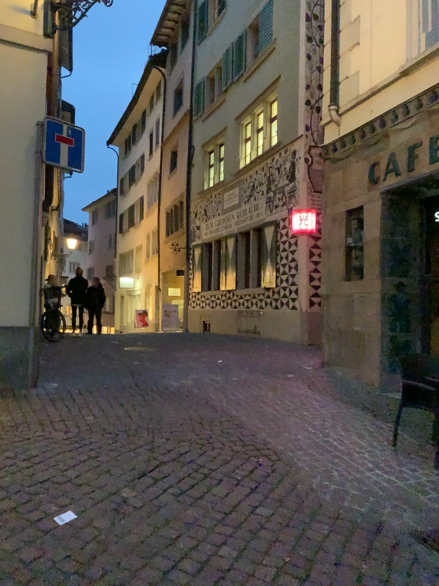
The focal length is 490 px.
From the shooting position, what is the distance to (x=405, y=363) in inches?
160

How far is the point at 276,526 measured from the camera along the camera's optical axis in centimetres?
273

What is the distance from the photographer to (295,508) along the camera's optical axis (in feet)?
9.74

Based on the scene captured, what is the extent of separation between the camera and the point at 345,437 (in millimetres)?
4309

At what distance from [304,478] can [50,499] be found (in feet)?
5.58

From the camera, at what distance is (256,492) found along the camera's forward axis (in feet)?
10.3

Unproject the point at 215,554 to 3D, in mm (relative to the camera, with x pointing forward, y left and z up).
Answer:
(2406, 18, -1322)

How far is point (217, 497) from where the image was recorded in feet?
9.95

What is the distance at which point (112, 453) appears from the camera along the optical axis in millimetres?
3568

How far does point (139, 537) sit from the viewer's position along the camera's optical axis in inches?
97.4

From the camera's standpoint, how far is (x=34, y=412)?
4414 millimetres

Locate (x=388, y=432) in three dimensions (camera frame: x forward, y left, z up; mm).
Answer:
(4445, -1556, -1334)

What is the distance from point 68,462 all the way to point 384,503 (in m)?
2.10

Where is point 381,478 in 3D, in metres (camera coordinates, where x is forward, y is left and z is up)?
(3.50, -1.18, -1.38)
